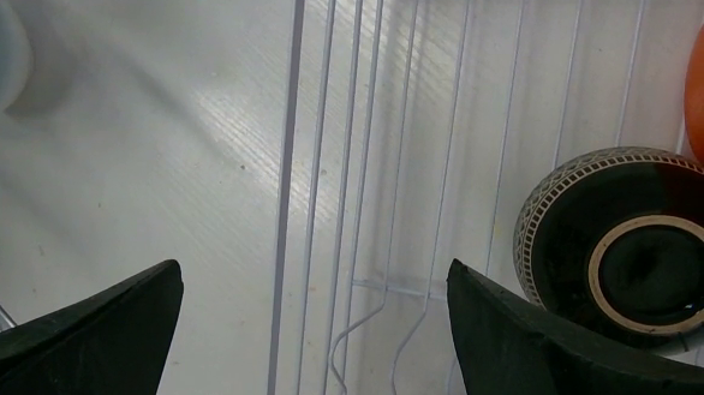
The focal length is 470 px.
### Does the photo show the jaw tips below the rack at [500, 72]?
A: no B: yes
B

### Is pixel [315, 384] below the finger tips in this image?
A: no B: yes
B

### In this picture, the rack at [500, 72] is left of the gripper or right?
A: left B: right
B

